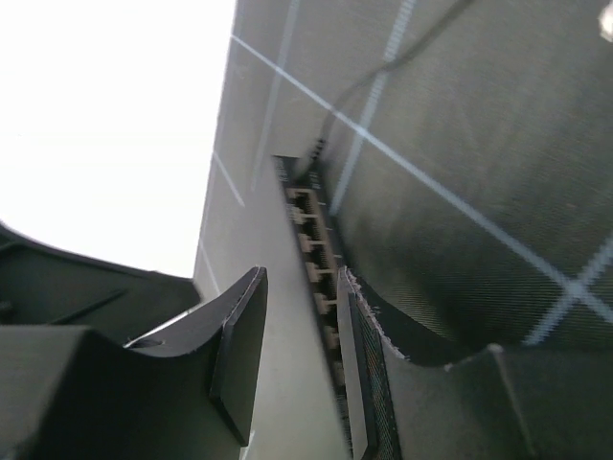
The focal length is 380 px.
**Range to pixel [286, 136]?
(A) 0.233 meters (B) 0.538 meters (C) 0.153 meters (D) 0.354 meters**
A

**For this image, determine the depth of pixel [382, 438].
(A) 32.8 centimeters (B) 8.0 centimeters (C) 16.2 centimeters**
B

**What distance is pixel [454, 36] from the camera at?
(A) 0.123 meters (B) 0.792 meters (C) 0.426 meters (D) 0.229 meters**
A

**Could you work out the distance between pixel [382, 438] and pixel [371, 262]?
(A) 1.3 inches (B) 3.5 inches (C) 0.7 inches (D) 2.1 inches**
B

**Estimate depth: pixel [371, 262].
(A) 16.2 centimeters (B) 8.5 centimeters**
A

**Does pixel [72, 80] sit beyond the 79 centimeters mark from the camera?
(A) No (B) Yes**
A

